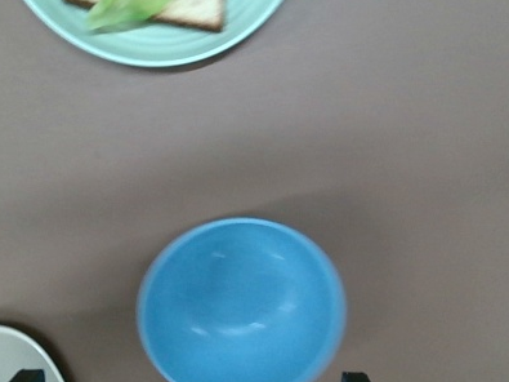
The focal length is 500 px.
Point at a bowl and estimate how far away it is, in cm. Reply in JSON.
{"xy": [241, 305], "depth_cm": 37.3}
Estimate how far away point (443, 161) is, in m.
0.37
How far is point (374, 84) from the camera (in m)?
0.36
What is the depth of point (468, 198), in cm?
37.7
